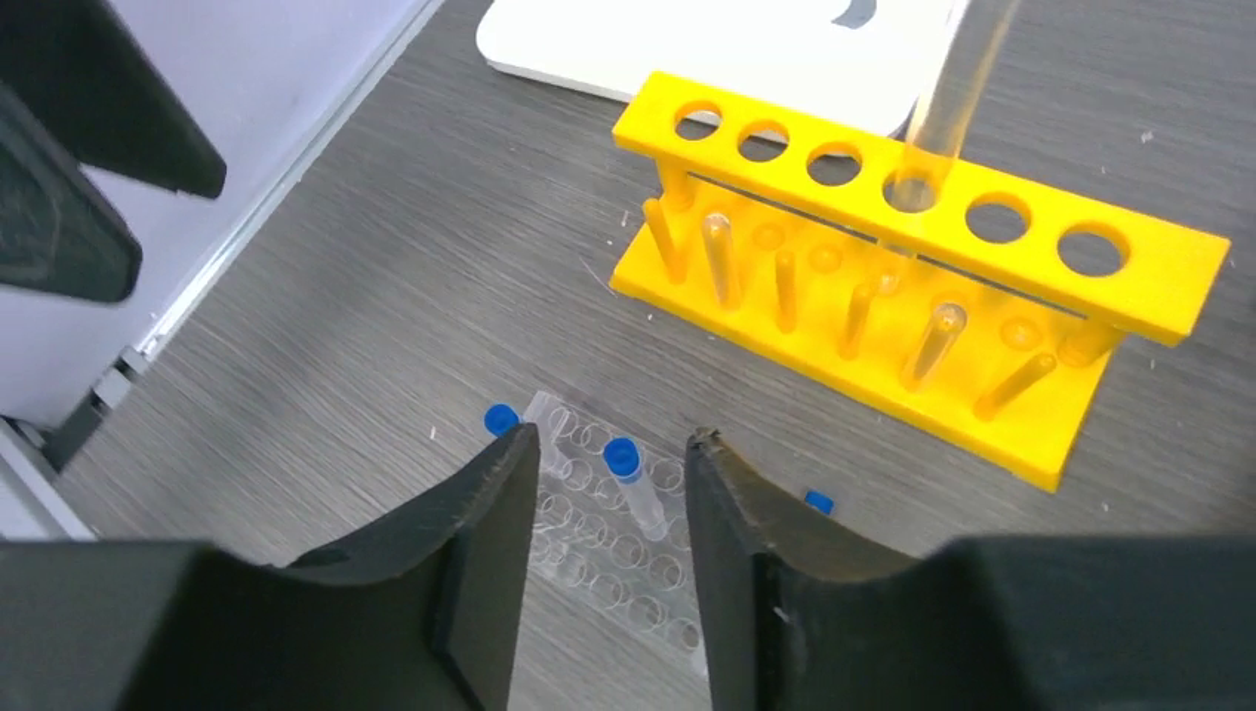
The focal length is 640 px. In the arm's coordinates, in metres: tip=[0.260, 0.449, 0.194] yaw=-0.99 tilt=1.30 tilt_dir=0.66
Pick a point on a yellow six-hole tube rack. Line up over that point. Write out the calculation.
Yellow six-hole tube rack: at (979, 362)
Going straight down, the gripper lands at: (708, 543)
Offset right in the picture ~ 0.130 m
Offset up in the picture ~ 0.072 m
Picture right, in the arm's axes = (cos(yaw), sin(yaw)) = (cos(-0.99), sin(-0.99)) = (0.549, -0.836)
Picture up, in the arm's axes = (-sin(yaw), cos(yaw)) = (0.836, 0.549)
Move = offset right * picture right + offset up * picture up = 0.130 * (0.549, -0.836) + 0.072 * (0.836, 0.549) = (0.132, -0.069) m
Goal = tip + move = (0.260, 0.449) + (0.132, -0.069) = (0.392, 0.380) m
Length of the move = sqrt(0.132**2 + (-0.069)**2) = 0.149 m
Lined up to begin with (within 0.02 m)? 0.149 >= 0.02, so no
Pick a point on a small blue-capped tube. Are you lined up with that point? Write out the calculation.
Small blue-capped tube: at (621, 455)
Going straight down, the gripper lands at: (708, 543)
Offset right in the picture ~ -0.020 m
Offset up in the picture ~ 0.022 m
Picture right, in the arm's axes = (cos(yaw), sin(yaw)) = (cos(-0.99), sin(-0.99)) = (0.549, -0.836)
Picture up, in the arm's axes = (-sin(yaw), cos(yaw)) = (0.836, 0.549)
Move = offset right * picture right + offset up * picture up = -0.020 * (0.549, -0.836) + 0.022 * (0.836, 0.549) = (0.007, 0.029) m
Goal = tip + move = (0.260, 0.449) + (0.007, 0.029) = (0.267, 0.478) m
Length of the move = sqrt(0.007**2 + 0.029**2) = 0.030 m
Lined up (within 0.02 m)? 0.030 >= 0.02, so no
